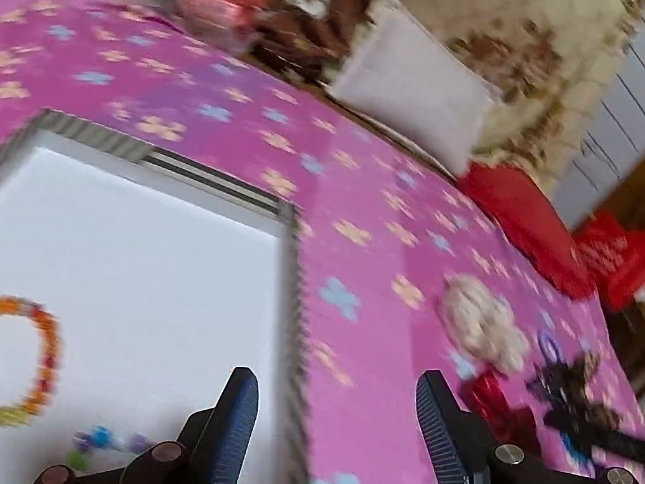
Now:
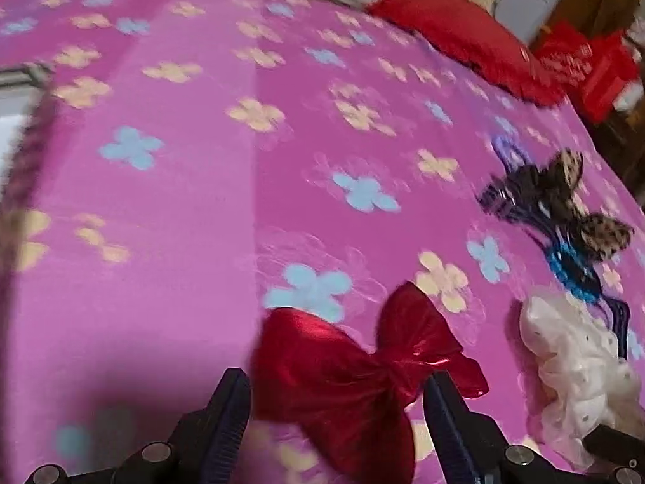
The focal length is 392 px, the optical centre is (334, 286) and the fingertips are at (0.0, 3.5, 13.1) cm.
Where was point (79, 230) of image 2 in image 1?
[318, 353]
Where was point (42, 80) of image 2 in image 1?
[287, 217]
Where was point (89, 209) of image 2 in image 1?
[323, 340]
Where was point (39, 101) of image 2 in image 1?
[288, 239]
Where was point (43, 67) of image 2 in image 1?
[283, 202]
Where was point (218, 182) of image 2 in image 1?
[394, 344]
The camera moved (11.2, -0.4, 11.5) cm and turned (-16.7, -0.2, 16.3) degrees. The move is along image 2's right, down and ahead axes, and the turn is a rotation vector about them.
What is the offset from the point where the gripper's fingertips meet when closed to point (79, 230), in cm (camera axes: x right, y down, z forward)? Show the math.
Match in image 1: (318, 353)
Lens distortion: too large to triangulate
Estimated depth ≈ 15.4 cm
Right of the camera ≈ -12.0 cm
Down from the camera ≈ -2.6 cm
Offset = (right, down, depth) - fingertips = (-12.0, -2.6, 15.4) - (0.0, 3.5, 13.1) = (-12.0, -6.1, 2.3) cm
Between the fingers? no
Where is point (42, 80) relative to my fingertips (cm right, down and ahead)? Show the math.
Match in image 1: (287, 217)
Lens distortion: too large to triangulate
Estimated depth ≈ 15.1 cm
Right of the camera ≈ -16.4 cm
Down from the camera ≈ -11.6 cm
Offset = (right, down, depth) - fingertips = (-16.4, -11.6, 15.1) - (0.0, 3.5, 13.1) = (-16.4, -15.1, 2.0) cm
Between the fingers? no
